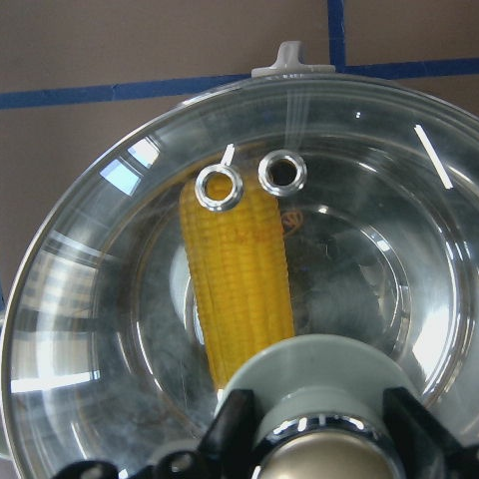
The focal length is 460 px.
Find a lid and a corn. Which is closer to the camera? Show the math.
Lid: pixel (410, 235), depth ≈ 26.0 cm
Corn: pixel (235, 246), depth ≈ 21.2 cm
Comparison: 21.2 < 26.0
Closer to the camera: corn
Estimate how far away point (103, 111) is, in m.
0.29
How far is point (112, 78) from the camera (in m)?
0.29
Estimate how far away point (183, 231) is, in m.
0.22
